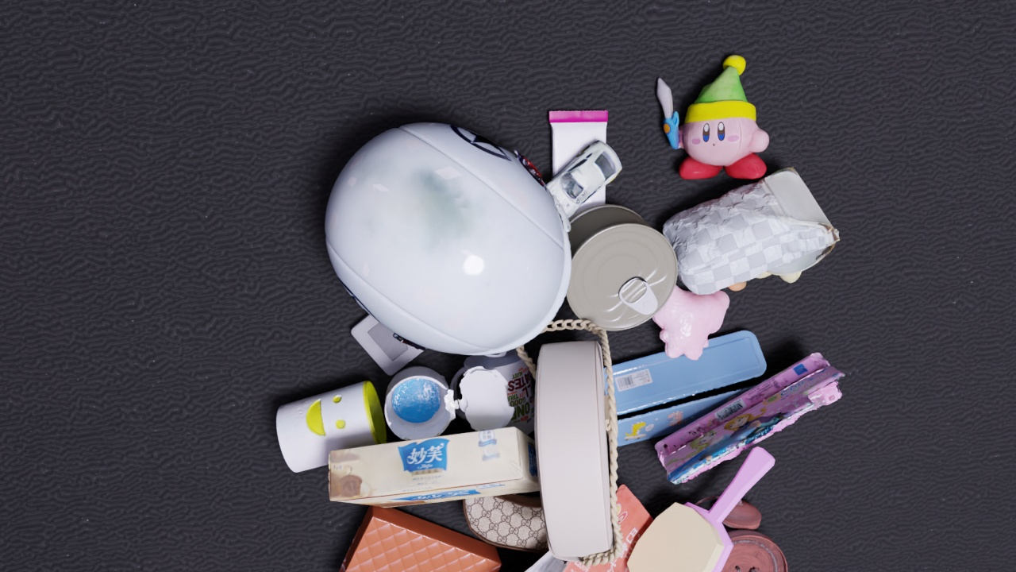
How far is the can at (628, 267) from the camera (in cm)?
82.4
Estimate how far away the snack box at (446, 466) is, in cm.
80.6
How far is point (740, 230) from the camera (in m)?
0.781
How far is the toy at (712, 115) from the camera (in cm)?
83.3
